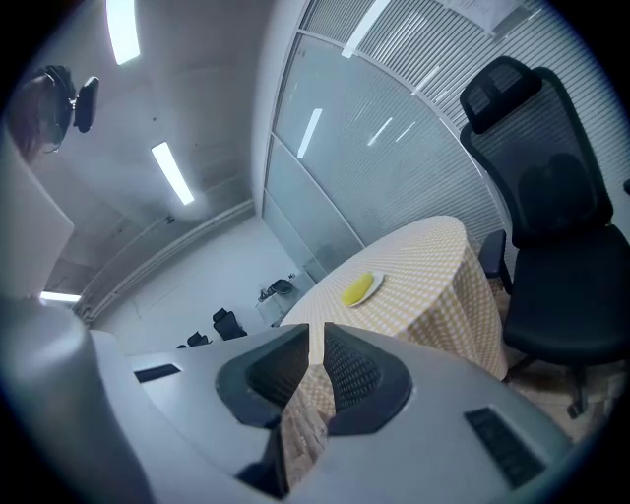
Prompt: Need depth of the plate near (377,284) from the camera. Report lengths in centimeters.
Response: 42.6 cm.

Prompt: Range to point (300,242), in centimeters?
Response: 235.3 cm.

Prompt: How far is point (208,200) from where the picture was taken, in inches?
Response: 95.5 in.

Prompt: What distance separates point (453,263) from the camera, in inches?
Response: 10.1 in.

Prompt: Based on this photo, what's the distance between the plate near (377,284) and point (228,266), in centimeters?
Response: 310.6 cm.

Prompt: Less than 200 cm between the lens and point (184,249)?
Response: Nope.

